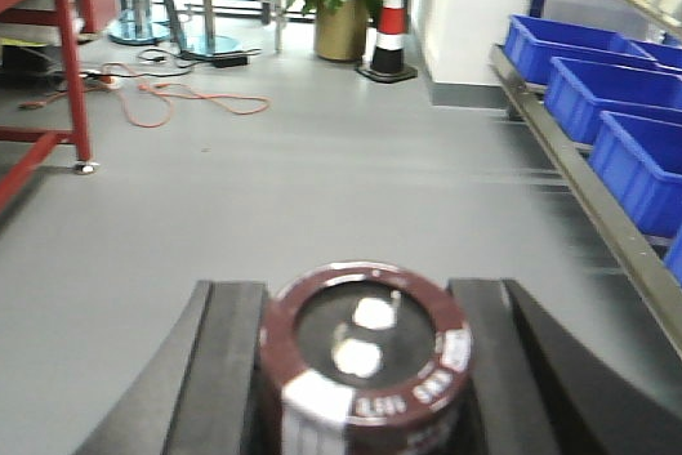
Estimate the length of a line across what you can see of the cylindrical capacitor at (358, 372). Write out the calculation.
Real size ≈ 2.9 cm
Opposite edges: (263, 372), (468, 372)
Apparent size = 468 − 263 = 205 px
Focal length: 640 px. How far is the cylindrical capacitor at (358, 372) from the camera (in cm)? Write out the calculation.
Depth = focal length × real size ÷ apparent size = 640 × 2.9 ÷ 205 = 9.1 cm
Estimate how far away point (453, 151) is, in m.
2.43
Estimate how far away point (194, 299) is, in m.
0.11
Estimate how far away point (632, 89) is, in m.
2.06
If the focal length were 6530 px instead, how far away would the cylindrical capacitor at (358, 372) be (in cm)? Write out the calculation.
Depth = focal length × real size ÷ apparent size = 6530 × 2.9 ÷ 205 = 92.4 cm
